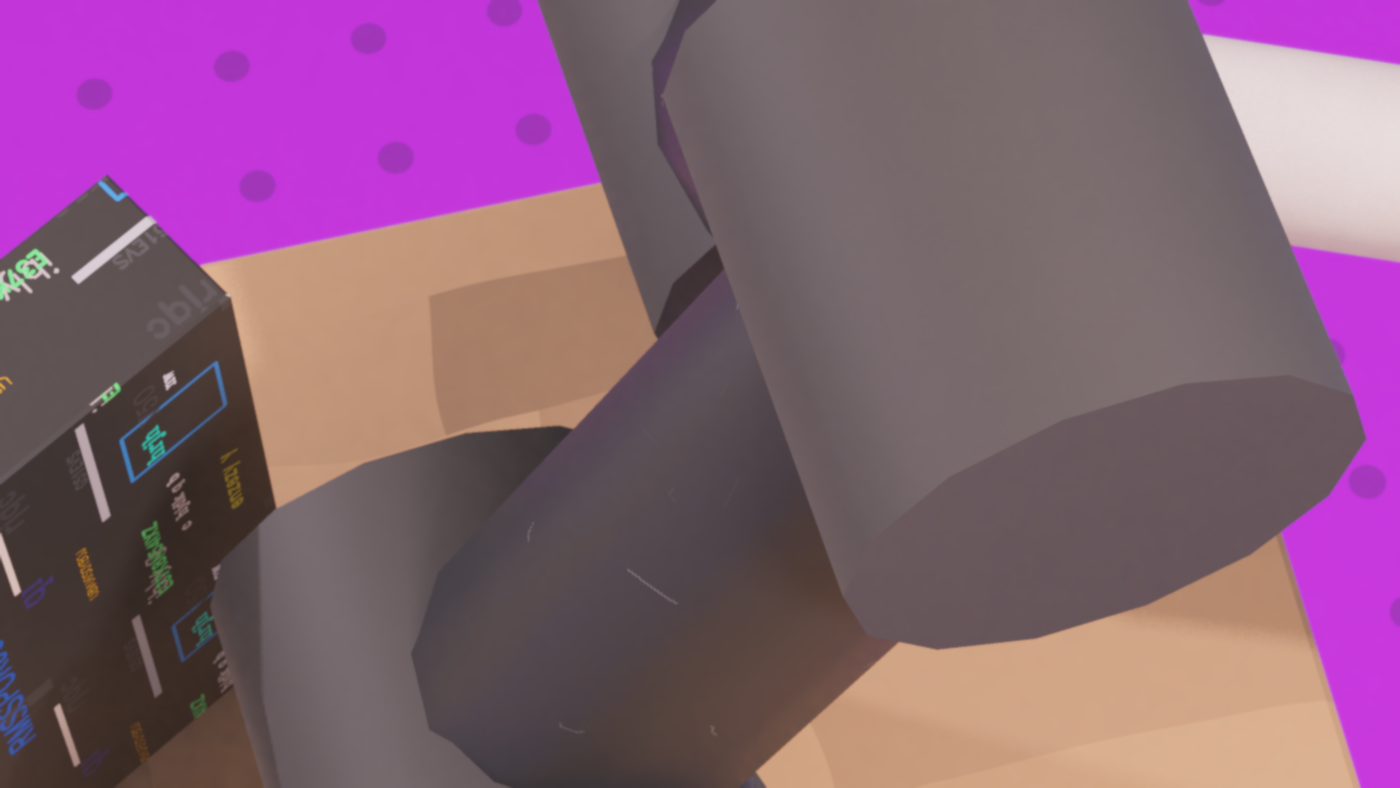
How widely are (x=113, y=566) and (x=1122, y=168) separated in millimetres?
293

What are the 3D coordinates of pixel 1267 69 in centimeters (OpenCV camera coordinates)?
(11.7, -6.7, 98.6)

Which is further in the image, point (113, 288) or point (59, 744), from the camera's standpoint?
point (59, 744)

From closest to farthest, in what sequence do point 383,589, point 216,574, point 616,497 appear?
point 616,497, point 383,589, point 216,574

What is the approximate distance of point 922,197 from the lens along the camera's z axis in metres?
0.78

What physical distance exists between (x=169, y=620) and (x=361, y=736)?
0.433 feet

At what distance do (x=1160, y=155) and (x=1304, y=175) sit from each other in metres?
0.21

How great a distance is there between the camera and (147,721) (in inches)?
41.68

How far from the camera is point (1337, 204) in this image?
38.71 inches

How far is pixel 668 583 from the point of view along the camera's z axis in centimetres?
84.5

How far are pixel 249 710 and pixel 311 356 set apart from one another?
0.19 m

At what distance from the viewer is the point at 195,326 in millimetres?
934

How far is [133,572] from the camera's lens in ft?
3.27

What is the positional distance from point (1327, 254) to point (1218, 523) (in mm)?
1095

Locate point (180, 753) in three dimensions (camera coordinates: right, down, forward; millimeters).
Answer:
(-117, 81, 1076)

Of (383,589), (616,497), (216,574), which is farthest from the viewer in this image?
(216,574)

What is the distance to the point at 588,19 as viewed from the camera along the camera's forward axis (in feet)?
3.23

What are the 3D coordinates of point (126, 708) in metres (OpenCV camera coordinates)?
(-0.125, 0.069, 1.045)

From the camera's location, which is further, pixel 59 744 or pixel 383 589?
pixel 59 744

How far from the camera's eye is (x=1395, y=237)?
987 mm

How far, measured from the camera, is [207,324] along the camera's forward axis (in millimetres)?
938

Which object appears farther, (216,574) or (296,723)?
(216,574)
